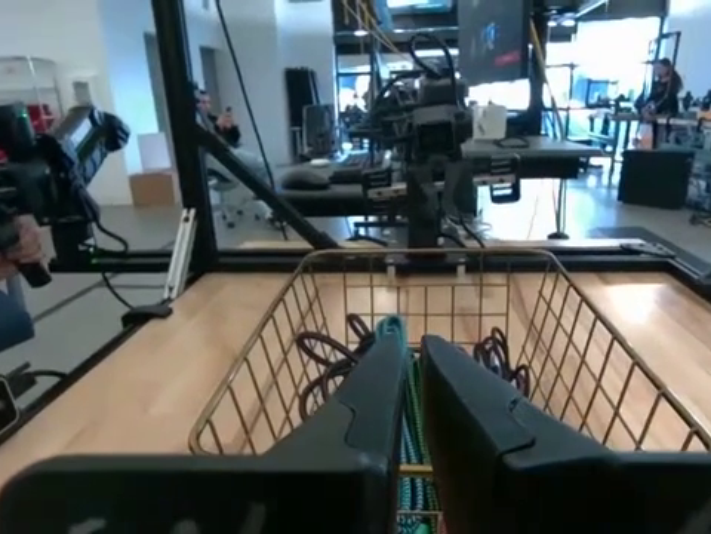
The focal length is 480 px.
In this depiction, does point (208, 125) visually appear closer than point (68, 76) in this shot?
Yes

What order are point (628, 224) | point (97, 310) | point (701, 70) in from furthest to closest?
point (701, 70)
point (628, 224)
point (97, 310)

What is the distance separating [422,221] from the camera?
29.24 inches

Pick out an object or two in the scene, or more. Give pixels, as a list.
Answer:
- basket (446,260)

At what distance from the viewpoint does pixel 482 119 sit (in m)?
1.278

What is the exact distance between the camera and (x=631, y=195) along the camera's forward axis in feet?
16.603

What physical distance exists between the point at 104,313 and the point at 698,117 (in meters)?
5.271

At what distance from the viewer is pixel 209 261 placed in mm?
804

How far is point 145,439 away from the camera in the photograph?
0.406m

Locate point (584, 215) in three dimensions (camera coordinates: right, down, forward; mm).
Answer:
(2211, -492, 4614)

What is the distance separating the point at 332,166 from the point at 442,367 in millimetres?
1485

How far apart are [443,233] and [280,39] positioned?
5604 mm

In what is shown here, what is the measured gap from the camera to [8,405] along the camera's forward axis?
1.367ft

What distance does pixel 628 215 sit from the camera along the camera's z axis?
4.533m

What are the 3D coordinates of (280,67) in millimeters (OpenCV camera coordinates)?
(-874, -2336, 5722)

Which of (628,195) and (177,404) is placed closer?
(177,404)

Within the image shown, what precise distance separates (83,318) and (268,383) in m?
2.693

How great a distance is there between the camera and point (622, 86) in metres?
5.091
